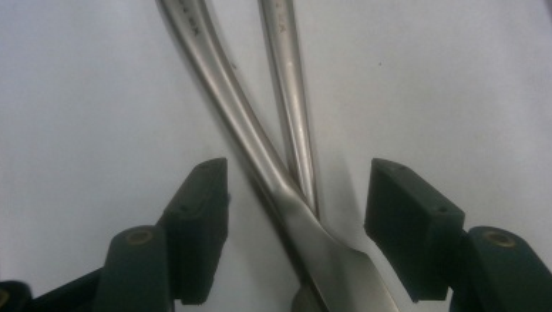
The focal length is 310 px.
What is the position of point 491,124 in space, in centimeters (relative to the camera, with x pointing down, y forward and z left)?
(-1.3, 12.8, -8.9)

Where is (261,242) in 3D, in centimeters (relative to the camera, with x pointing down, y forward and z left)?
(3.2, 11.4, 0.6)

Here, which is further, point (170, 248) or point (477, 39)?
point (477, 39)

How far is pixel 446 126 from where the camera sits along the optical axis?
0.415 ft

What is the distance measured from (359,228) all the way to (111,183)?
0.094 meters

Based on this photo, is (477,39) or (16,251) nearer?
(16,251)

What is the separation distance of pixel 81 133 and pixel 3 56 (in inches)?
1.74

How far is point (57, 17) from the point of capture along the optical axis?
0.400 feet

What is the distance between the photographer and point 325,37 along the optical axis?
0.129 m

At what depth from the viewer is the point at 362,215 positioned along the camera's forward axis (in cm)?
11.8

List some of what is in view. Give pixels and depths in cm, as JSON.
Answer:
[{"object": "fork", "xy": [289, 80], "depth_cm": 12.4}, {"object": "knife", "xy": [253, 160], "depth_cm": 11.5}]

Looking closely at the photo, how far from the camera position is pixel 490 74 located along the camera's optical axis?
0.132 metres

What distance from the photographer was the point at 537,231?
12.2 cm

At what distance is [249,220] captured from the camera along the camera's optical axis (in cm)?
11.5

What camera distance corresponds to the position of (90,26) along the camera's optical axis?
0.122 meters

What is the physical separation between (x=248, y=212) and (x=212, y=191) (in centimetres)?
4.1

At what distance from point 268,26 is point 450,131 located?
8.6 cm

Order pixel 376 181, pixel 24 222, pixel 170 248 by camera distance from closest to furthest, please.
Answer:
pixel 170 248
pixel 376 181
pixel 24 222
